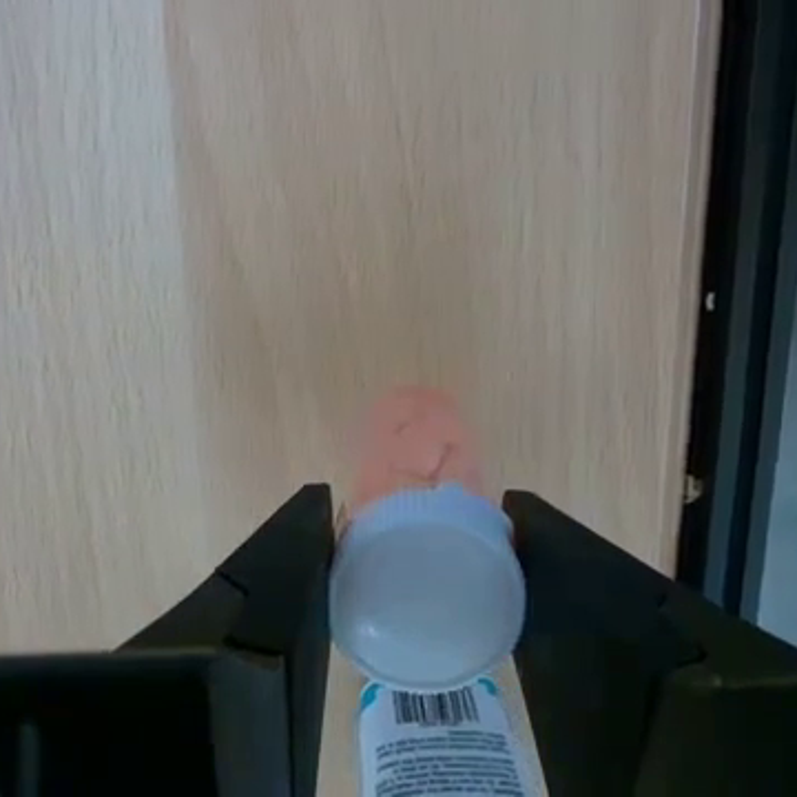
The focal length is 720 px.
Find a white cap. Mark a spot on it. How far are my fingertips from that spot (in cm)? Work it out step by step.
Where the fingertips would meet: pixel (429, 530), depth ≈ 11.0 cm
White cap: pixel (428, 576), depth ≈ 9.1 cm
Forward = object depth − fingertip depth = 9.1 − 11.0 = -1.9 cm
Right of the fingertips ≈ -0.2 cm
Down from the fingertips ≈ 0.3 cm
Straight-line distance = √(forward² + right² + down²) = √((-1.9)² + (-0.2)² + 0.3²) = 1.9 cm
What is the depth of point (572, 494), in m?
0.178
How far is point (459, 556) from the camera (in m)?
0.091
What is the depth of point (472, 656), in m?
0.093
